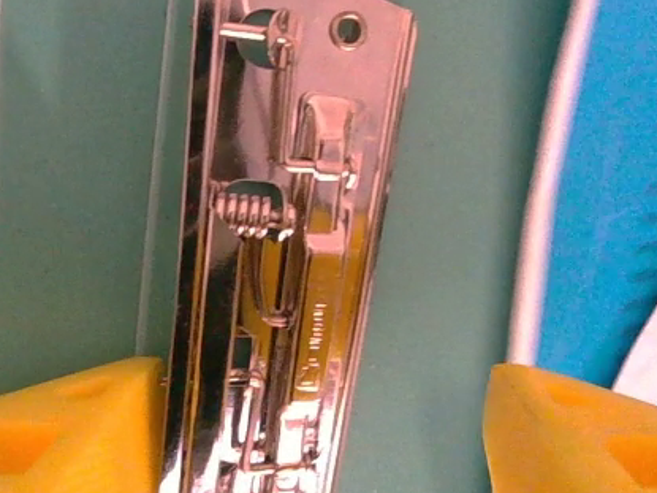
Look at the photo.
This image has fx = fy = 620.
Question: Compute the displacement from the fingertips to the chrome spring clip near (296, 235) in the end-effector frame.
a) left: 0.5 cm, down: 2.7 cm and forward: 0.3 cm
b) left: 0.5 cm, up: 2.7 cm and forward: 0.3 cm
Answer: b

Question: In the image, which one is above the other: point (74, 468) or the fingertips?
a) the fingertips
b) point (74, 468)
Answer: a

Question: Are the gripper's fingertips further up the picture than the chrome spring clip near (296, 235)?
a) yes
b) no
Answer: b

